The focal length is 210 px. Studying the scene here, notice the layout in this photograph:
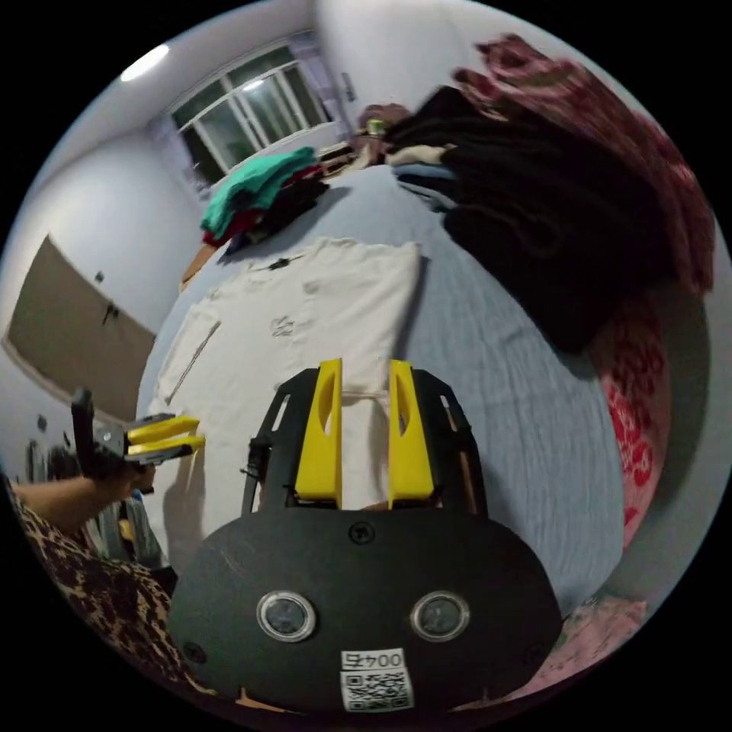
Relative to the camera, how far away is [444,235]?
12.31 inches

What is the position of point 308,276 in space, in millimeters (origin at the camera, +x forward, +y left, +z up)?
(358, 108, 175)

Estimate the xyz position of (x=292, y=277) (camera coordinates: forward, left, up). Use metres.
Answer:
(0.374, 0.145, 0.184)

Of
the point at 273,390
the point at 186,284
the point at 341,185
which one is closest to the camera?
the point at 273,390

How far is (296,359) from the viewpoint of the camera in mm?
280

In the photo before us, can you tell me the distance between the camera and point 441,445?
7.3cm

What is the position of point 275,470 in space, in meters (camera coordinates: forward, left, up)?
(0.065, 0.031, -0.034)

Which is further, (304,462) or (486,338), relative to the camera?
(486,338)

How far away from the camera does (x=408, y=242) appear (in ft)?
1.055

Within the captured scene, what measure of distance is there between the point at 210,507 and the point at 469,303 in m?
0.457

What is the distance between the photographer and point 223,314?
40.7cm

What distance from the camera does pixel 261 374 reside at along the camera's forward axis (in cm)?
29.1

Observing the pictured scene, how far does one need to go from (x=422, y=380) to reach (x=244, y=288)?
1.595 ft

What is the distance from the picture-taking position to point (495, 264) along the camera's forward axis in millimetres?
230

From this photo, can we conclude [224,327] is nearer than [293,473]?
No

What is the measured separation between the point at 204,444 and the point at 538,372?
465 mm

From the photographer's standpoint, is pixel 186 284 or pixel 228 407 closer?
pixel 228 407

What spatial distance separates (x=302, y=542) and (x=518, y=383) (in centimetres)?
22.8

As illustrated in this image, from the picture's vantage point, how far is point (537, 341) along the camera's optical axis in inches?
7.74

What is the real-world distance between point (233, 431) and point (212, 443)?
0.178ft

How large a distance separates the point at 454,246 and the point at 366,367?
0.252 meters

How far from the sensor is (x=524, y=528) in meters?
0.131

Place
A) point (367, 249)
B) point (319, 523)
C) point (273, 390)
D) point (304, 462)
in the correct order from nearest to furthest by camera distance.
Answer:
point (319, 523), point (304, 462), point (273, 390), point (367, 249)
